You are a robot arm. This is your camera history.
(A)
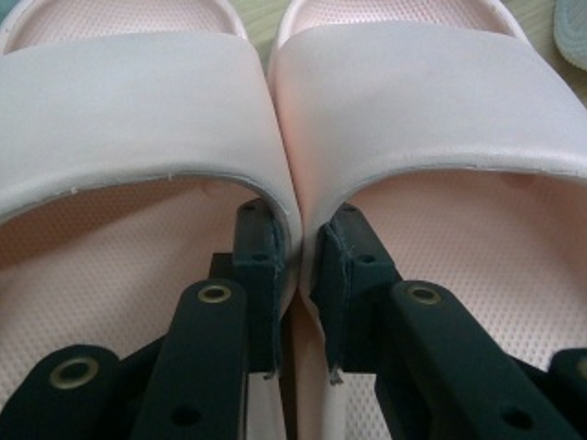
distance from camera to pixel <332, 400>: 10cm
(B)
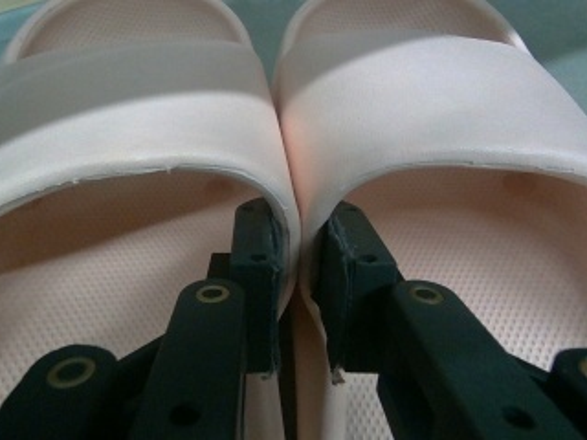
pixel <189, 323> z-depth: 6cm
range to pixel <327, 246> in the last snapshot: 9cm
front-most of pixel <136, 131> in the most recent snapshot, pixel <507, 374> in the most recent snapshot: pixel <507, 374> in the most recent snapshot
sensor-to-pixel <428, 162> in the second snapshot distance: 9cm
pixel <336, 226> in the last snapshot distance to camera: 9cm
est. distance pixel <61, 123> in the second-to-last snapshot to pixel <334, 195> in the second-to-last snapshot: 7cm
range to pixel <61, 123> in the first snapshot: 9cm
